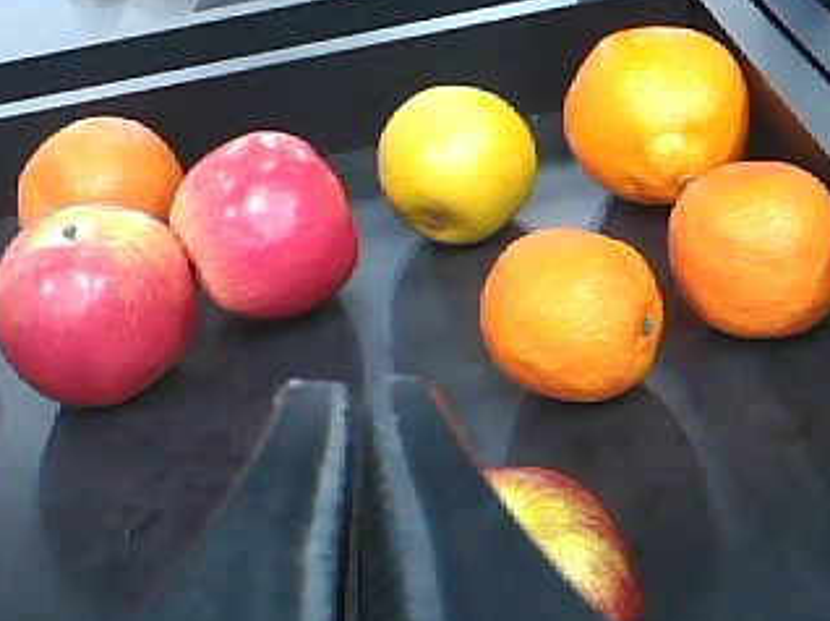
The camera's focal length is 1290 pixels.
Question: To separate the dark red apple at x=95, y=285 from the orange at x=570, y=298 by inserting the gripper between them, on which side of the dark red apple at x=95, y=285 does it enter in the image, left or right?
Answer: right

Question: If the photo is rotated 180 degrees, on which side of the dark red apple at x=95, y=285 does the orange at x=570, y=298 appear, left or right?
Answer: left

